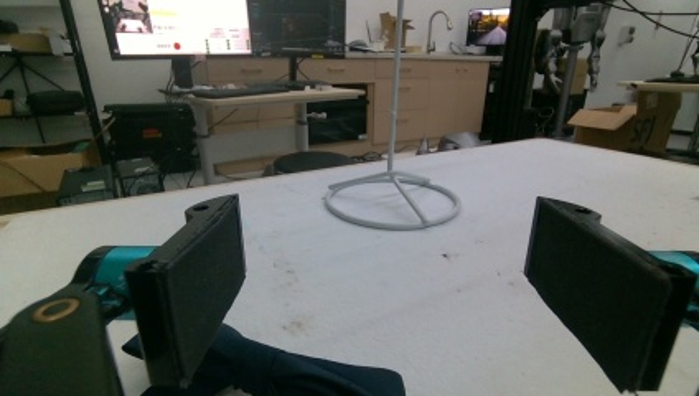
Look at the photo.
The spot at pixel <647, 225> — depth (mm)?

326 millimeters

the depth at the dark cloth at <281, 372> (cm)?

13.6 centimeters

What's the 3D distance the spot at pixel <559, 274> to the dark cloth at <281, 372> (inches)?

4.1 inches

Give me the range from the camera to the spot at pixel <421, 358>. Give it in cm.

17.5 centimeters

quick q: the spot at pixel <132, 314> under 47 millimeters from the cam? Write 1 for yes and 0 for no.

0

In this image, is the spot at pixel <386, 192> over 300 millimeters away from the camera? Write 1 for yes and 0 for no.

1

